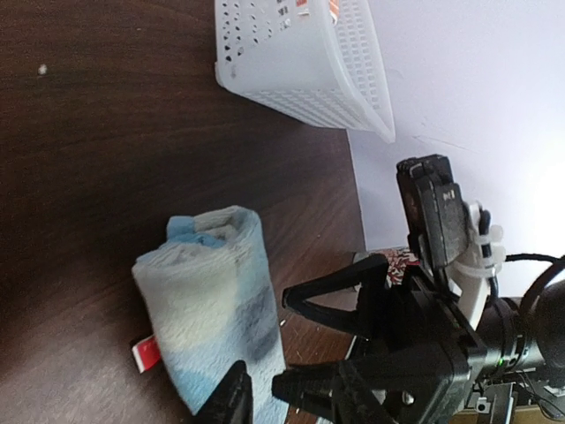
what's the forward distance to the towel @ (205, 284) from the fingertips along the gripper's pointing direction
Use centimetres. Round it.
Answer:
The along-axis distance from the fingertips to the towel @ (205, 284) works out to 4 cm.
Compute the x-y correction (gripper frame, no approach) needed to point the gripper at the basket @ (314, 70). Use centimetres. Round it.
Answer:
To line the gripper up with the basket @ (314, 70) in its own frame, it should move 1 cm to the right and 10 cm up.
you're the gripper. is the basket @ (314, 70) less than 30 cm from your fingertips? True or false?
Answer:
true
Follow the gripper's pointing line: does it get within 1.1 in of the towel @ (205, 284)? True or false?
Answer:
false
